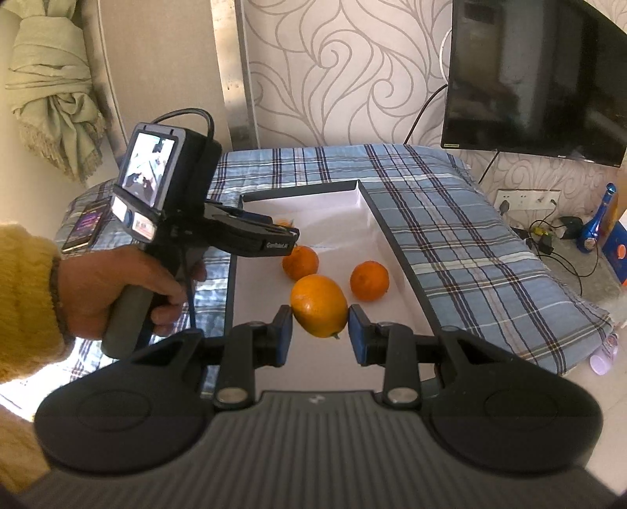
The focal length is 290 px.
> which one is more distant point 401,190 or point 419,103
Answer in a sentence.
Point 419,103 is the farther one.
> Please report the distance between the lens and point 521,260. Tell me briefly.
Depth: 0.327 m.
> Is the distance from the camera to point 324,488 greater than the distance to point 91,120? Yes or no?
No
> Of point 308,298 and point 535,89, which one is farther from the camera? Answer in a sentence.
I think point 535,89.
> I want to know how far point 419,103 is from point 308,298. Tell me briefly.
About 0.705 m.
